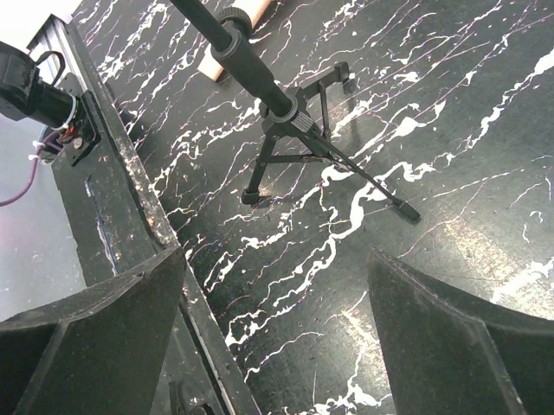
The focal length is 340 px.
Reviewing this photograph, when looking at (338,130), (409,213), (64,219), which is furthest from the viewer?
(64,219)

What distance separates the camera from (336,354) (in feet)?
0.897

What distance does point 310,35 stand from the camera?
14.43 inches

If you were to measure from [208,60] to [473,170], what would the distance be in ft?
1.042

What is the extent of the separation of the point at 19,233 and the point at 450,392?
0.682 metres

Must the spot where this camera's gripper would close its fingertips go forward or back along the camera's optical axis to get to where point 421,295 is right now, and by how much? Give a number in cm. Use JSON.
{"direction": "back", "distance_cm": 5.6}

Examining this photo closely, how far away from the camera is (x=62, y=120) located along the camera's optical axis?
0.539m

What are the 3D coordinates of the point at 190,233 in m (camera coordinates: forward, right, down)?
(0.381, -0.098, 0.026)

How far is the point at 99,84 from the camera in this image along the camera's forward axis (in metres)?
0.560

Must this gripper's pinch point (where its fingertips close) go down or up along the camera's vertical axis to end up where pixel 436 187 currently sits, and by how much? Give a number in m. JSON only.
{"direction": "up", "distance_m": 0.039}

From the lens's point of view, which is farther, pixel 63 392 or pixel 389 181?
pixel 389 181

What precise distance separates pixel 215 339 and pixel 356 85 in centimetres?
28.2

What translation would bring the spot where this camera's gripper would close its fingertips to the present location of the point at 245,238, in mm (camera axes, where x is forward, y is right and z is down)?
(194, -31, 8)

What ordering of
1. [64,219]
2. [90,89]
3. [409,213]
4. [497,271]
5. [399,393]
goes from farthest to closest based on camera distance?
1. [90,89]
2. [64,219]
3. [409,213]
4. [497,271]
5. [399,393]

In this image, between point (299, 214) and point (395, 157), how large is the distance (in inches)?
3.87

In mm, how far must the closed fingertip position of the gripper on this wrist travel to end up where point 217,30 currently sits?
117

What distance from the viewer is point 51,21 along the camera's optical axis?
71.5 cm

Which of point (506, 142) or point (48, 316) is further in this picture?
point (506, 142)

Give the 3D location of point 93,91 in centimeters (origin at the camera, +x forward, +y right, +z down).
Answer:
(56.3, -30.8, -20.1)

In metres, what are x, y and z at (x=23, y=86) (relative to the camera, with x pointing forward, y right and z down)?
(0.467, -0.354, -0.173)

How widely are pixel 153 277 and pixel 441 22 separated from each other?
0.324 metres

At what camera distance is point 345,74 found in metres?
0.327

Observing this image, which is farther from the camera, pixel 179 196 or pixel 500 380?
pixel 179 196

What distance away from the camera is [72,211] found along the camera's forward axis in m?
0.504

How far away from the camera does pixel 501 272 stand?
9.18 inches

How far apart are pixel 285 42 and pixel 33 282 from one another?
19.68 inches

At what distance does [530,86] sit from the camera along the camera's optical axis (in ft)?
0.829
